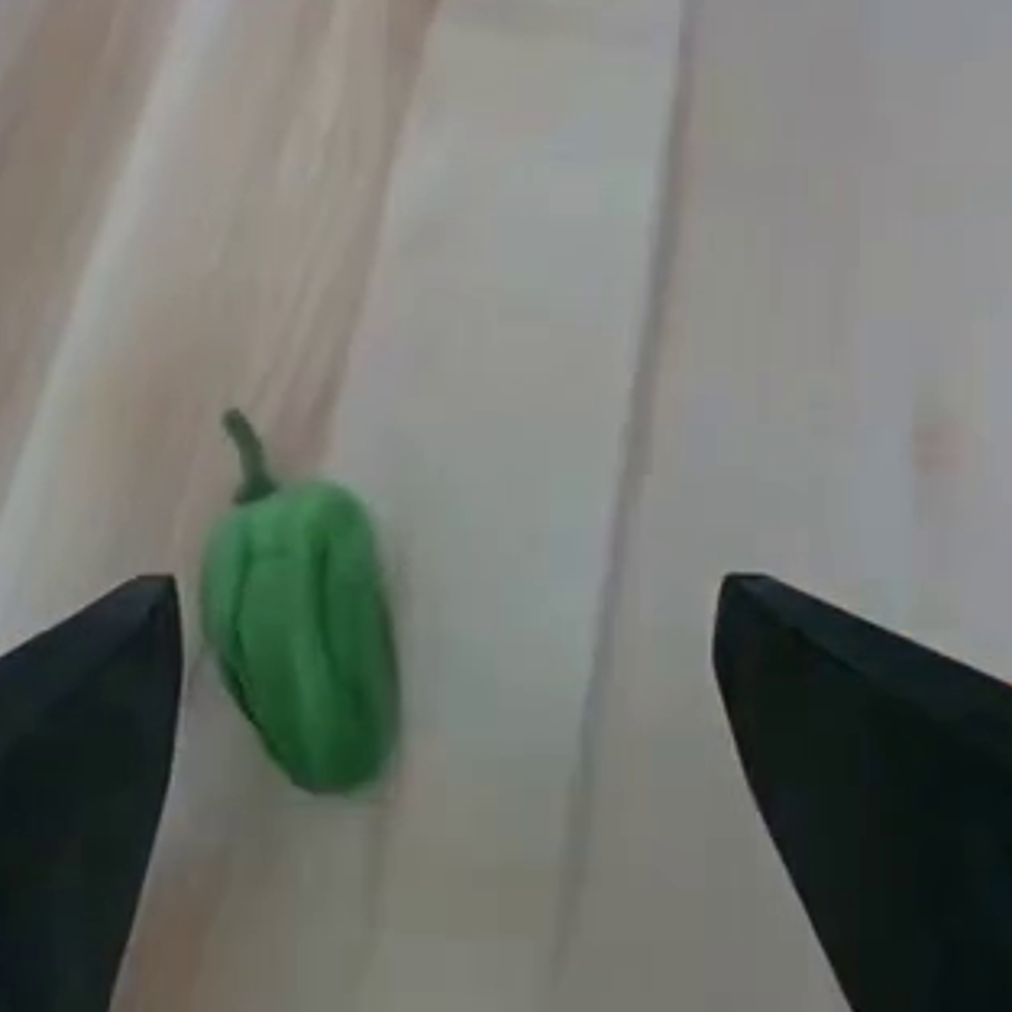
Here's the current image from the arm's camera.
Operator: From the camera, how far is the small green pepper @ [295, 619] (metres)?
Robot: That's 0.130m.
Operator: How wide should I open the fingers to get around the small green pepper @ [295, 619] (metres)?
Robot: Roughly 0.024m.
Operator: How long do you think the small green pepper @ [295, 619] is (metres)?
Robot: Roughly 0.040m.
